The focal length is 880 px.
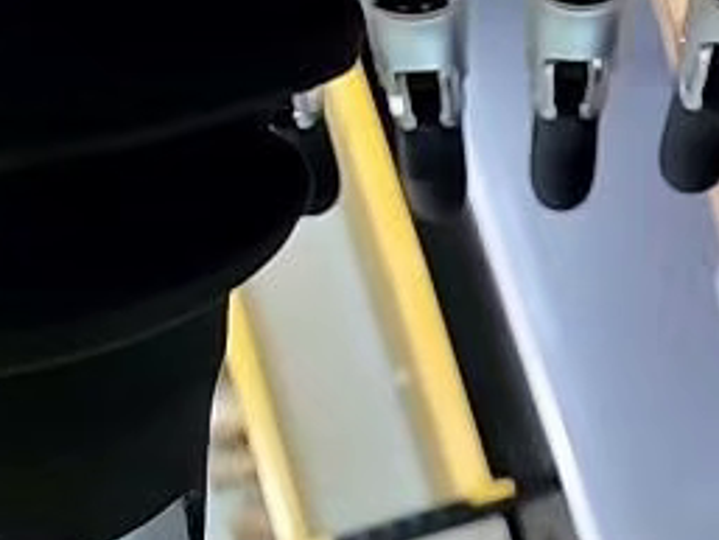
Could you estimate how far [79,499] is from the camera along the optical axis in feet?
0.228

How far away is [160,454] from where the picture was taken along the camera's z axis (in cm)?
7.2

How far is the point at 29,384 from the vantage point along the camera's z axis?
2.50 inches

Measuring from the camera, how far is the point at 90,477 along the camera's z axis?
69mm

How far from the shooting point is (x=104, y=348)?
0.205ft

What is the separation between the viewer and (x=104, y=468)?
0.069m

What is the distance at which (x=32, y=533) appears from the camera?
0.229 ft
